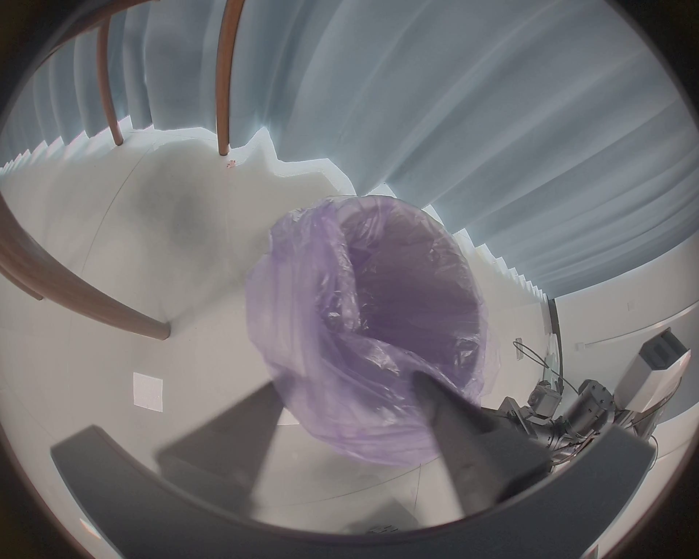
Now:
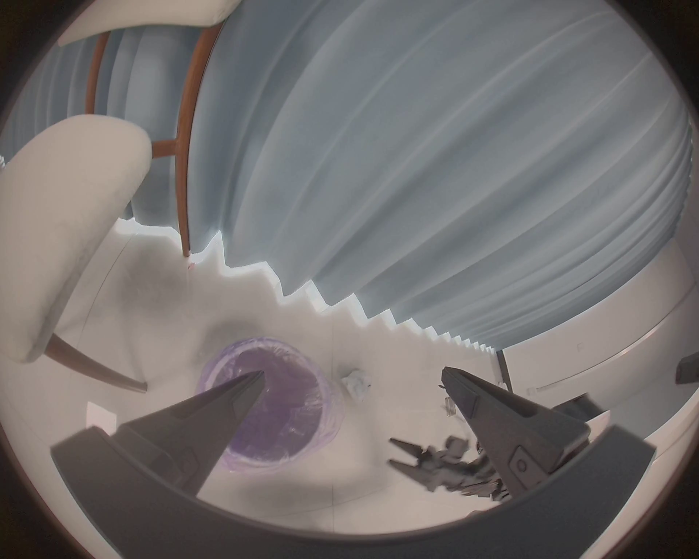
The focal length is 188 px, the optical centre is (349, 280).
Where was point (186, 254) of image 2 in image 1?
[223, 152]
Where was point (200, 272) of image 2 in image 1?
[244, 171]
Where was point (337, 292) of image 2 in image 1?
[417, 198]
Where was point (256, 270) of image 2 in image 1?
[315, 170]
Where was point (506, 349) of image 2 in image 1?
[557, 299]
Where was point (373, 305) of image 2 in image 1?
[453, 220]
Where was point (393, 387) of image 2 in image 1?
hidden
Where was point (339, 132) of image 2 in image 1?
out of view
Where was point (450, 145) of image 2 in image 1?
out of view
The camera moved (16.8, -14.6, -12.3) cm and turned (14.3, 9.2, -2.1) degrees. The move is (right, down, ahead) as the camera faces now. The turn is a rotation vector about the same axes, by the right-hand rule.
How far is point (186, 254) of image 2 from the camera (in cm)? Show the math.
Match in image 1: (223, 152)
Lens distortion: too large to triangulate
Estimated depth ~ 49.0 cm
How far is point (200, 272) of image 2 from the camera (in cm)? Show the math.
Match in image 1: (244, 171)
Lens distortion: too large to triangulate
Estimated depth ~ 51.5 cm
